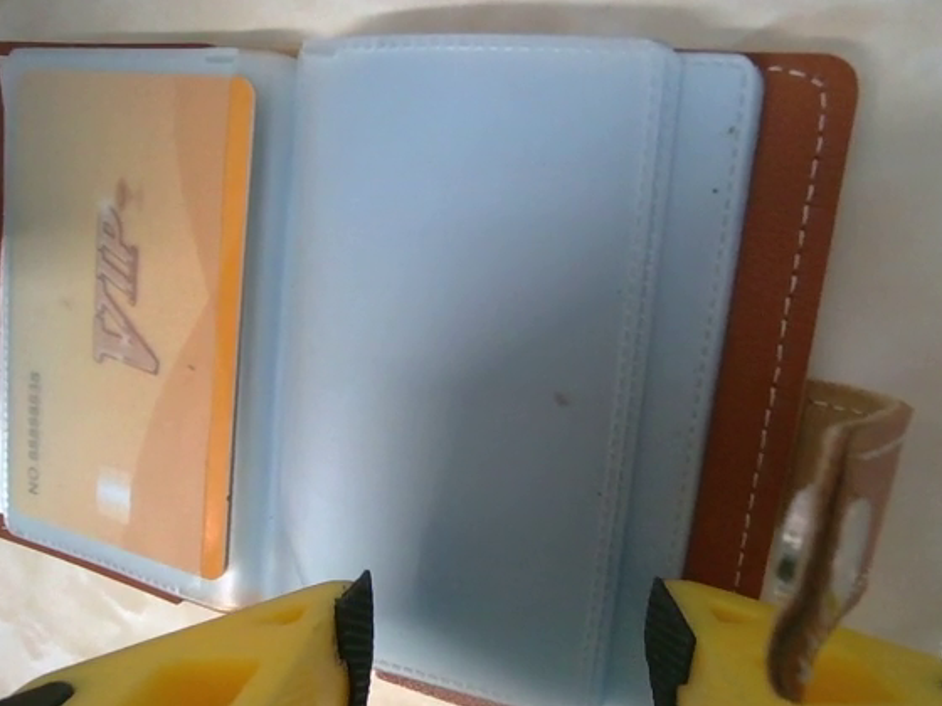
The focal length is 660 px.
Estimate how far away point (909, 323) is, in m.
0.085
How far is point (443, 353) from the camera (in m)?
0.095
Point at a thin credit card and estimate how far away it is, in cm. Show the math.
Pixel: (128, 170)
Opposite edges: (104, 542), (133, 72)
Apparent span = √((133 − 104)² + (542 − 72)²) = 471 px
Actual span ≈ 8.6 cm
Distance = focal length × actual span / apparent span = 660 × 8.6 / 471 = 12.1 cm
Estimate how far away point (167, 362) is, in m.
0.115
